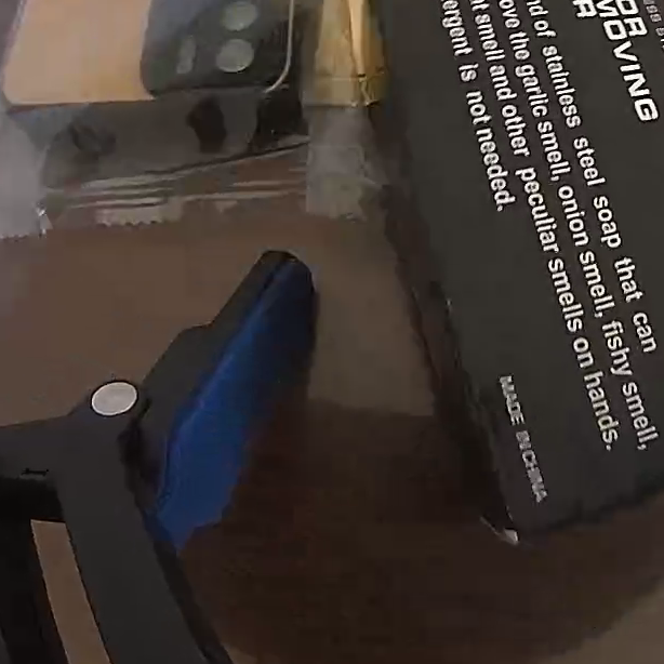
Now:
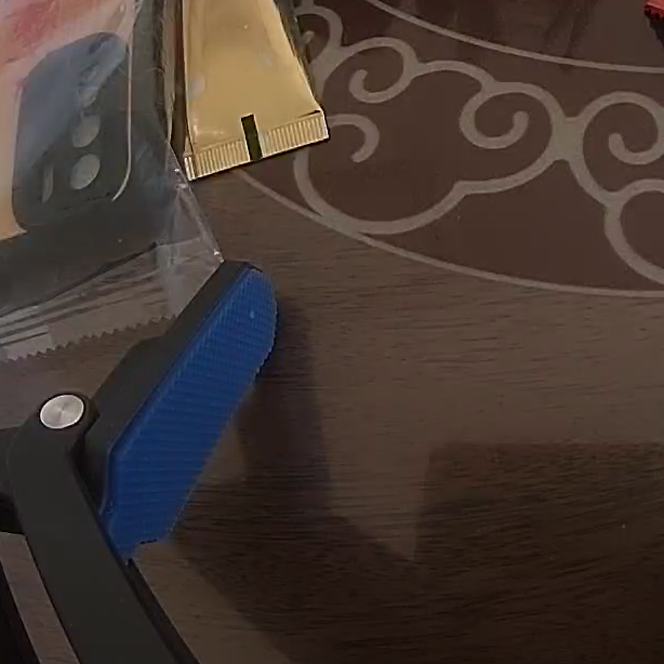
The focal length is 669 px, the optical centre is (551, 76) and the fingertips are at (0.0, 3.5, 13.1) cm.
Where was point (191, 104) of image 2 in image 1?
[338, 29]
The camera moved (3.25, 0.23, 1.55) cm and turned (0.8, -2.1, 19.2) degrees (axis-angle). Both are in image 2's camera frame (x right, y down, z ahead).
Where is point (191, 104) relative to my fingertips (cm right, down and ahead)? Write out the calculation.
Match in image 1: (338, 29)
Lens distortion: too large to triangulate
Estimated depth ≈ 13.8 cm
Right of the camera ≈ -8.3 cm
Down from the camera ≈ 0.6 cm
From the fingertips = (right, down, depth) − fingertips = (-8.3, 0.6, 13.8) − (0.0, 3.5, 13.1) = (-8.3, -2.9, 0.7) cm
Between the fingers? no
